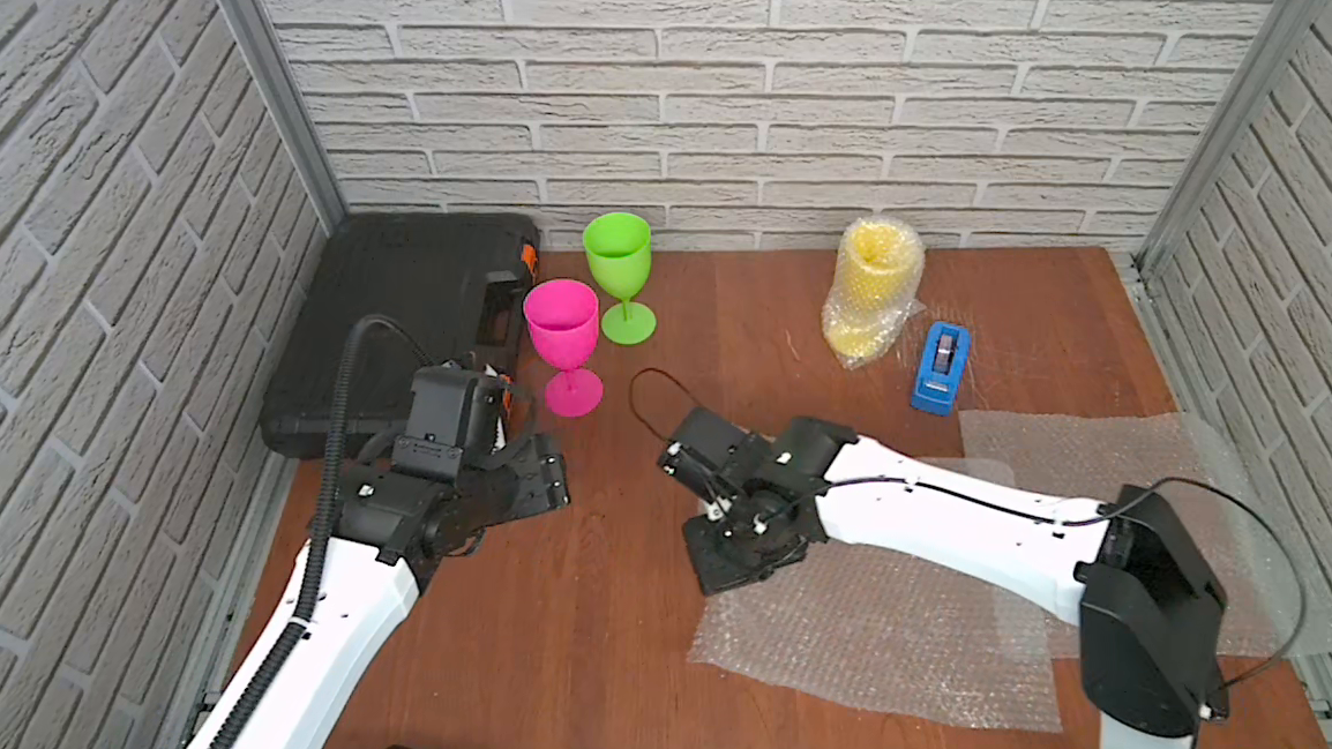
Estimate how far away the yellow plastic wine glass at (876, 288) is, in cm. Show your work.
Physical size: about 18.8 cm
Endpoints: (864, 360), (888, 217)
Size in pixels = sqrt((888 - 864)^2 + (360 - 217)^2) = 145 px
Focal length: about 840 px
Distance from the camera = focal length * physical size / size in pixels = 840 * 18.8 / 145 = 108.9 cm
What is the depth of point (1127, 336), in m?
1.15
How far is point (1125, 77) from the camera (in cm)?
104.6
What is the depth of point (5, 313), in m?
0.64
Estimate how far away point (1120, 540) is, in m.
0.52
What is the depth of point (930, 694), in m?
0.84
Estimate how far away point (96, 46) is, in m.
0.74
